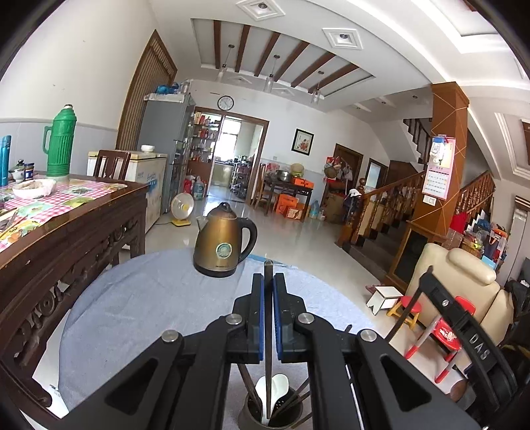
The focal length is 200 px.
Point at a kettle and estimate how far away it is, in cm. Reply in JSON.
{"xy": [218, 254], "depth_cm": 61.9}
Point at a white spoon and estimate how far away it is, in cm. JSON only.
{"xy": [278, 382], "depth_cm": 21.8}
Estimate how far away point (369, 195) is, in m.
2.94
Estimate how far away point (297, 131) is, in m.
4.44
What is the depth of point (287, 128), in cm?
437.5
